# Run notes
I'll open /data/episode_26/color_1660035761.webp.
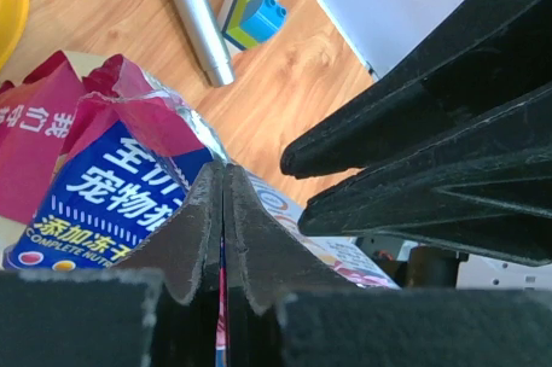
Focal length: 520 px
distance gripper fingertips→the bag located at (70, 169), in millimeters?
The gap is 104mm.

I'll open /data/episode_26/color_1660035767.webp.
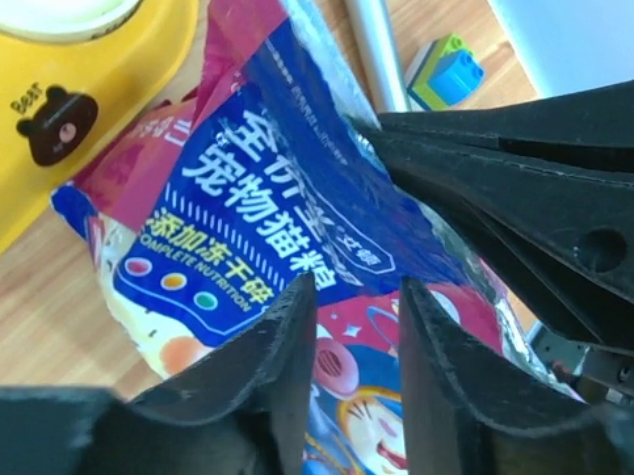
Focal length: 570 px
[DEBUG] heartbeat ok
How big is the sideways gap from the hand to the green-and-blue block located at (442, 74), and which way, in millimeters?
69mm right, approximately.

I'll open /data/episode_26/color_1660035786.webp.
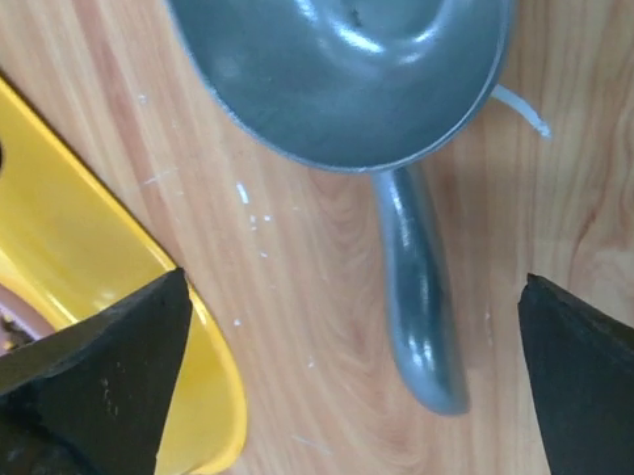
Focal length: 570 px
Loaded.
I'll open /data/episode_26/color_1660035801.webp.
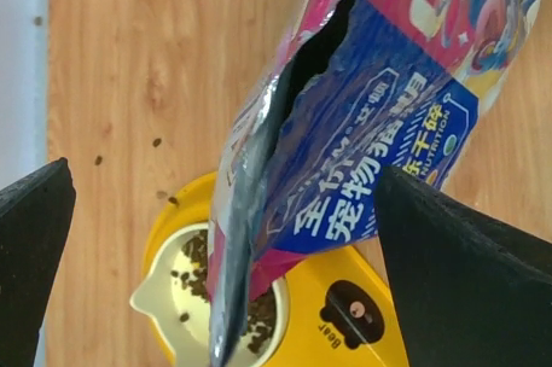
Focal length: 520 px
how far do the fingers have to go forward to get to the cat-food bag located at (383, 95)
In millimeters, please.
41mm ahead.

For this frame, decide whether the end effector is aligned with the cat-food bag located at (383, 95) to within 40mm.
no

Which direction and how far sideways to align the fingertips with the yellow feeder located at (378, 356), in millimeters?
Estimate: 113mm right.

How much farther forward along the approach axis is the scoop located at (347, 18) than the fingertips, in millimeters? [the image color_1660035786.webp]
55mm along the approach axis.

